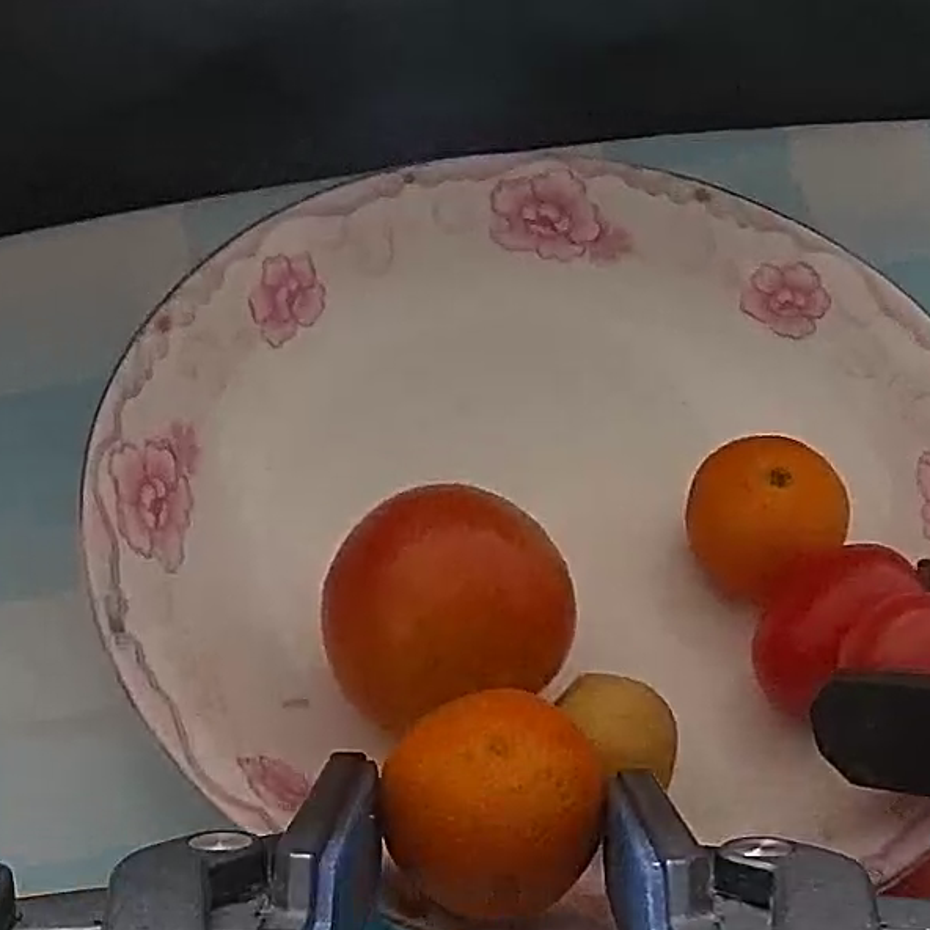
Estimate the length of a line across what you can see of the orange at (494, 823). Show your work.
Real span ≈ 3.1 cm
Opposite edges: (494, 688), (494, 926)
Span in the image = 926 - 688 = 238 px
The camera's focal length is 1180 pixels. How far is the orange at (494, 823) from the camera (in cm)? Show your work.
Depth = focal length * real span / span in the image = 1180 * 3.1 / 238 = 15.4 cm
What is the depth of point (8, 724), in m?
0.208
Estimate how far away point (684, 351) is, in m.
0.267
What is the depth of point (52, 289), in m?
0.270
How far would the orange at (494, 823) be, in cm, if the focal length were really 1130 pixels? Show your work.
Depth = focal length * real span / span in the image = 1130 * 3.1 / 238 = 14.7 cm
